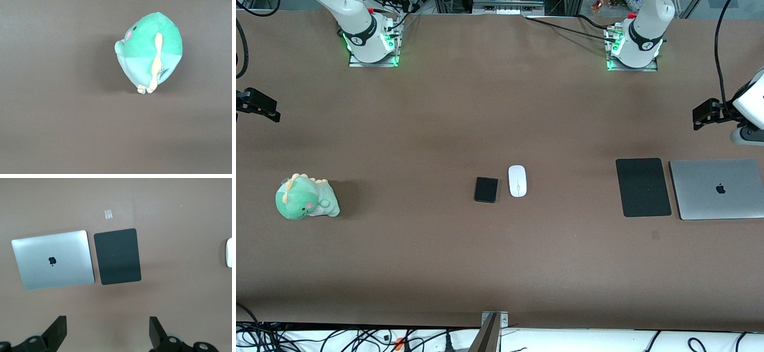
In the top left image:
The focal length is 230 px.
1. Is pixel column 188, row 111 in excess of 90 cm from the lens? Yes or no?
no
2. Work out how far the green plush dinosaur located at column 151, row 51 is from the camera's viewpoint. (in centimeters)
Approximately 39.0 cm.
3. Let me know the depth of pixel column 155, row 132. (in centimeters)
Approximately 57.7 cm.
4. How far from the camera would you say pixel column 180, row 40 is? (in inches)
Roughly 16.2 in from the viewpoint.
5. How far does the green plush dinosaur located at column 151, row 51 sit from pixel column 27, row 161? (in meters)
They're about 0.434 m apart.
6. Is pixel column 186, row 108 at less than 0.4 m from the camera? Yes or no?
no
